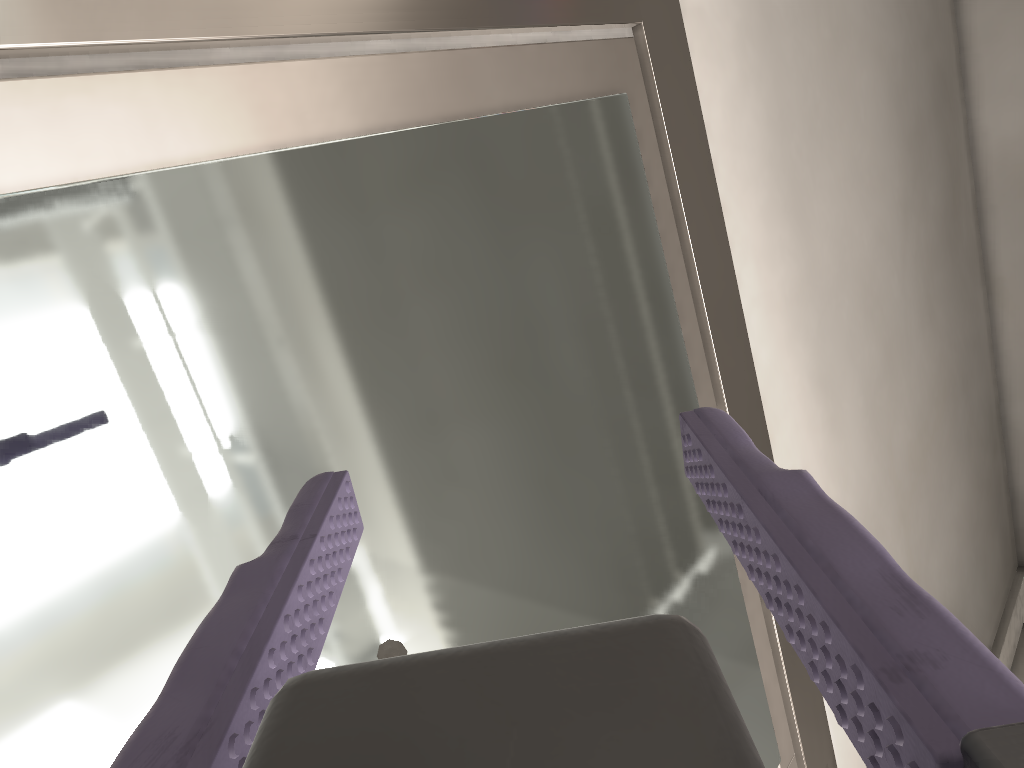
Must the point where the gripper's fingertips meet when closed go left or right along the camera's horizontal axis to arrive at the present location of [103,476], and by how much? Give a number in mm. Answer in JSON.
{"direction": "left", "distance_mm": 192}

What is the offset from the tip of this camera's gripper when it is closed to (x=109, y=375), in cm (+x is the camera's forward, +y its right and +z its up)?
(15.1, -19.0, 2.6)

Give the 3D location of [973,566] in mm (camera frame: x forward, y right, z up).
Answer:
(1517, 1033, -409)

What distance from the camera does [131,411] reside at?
0.324 meters

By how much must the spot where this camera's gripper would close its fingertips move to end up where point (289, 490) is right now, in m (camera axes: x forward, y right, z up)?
(0.211, -0.126, -0.038)

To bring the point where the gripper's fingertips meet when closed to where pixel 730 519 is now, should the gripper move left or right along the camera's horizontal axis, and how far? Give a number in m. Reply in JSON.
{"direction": "right", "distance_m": 0.041}

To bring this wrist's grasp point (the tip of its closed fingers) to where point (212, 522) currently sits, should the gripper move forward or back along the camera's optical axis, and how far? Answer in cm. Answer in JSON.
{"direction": "forward", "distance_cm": 18.2}

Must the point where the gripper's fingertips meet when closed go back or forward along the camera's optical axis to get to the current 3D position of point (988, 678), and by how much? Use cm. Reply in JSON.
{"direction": "back", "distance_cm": 9.2}

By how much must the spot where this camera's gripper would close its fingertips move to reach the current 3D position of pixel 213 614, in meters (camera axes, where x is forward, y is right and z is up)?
(-0.052, -0.052, -0.018)

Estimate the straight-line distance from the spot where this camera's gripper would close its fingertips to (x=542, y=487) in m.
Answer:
0.360

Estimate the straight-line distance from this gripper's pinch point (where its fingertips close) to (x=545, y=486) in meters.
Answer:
0.362

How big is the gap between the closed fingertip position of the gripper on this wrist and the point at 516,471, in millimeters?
338

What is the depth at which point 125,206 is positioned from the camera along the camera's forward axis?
1.064 ft

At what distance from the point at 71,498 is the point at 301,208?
0.190m

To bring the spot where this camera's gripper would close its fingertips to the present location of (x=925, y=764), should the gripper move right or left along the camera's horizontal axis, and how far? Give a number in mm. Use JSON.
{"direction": "right", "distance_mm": 42}

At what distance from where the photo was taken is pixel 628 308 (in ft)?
1.982

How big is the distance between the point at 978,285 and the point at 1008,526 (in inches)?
26.16

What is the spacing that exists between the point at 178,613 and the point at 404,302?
0.216 m

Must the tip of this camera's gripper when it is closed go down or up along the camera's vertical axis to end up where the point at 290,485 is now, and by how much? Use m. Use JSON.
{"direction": "down", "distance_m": 0.035}

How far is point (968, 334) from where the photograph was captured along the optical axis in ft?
5.025
